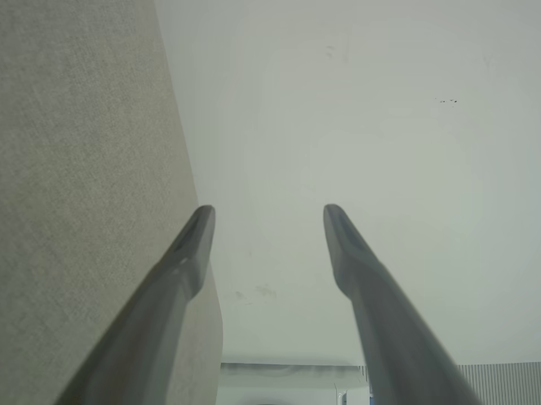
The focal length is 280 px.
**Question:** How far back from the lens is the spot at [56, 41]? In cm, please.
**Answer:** 16.1 centimetres, roughly.

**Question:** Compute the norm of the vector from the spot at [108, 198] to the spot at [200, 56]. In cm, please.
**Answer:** Close to 40.8 centimetres.

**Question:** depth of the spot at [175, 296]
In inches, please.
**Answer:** It's about 2.8 inches away.

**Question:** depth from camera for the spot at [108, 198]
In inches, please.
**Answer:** Approximately 8.5 inches.

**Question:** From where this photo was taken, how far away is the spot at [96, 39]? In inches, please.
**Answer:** Estimated at 7.8 inches.

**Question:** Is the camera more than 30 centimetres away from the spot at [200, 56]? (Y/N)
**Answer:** Y

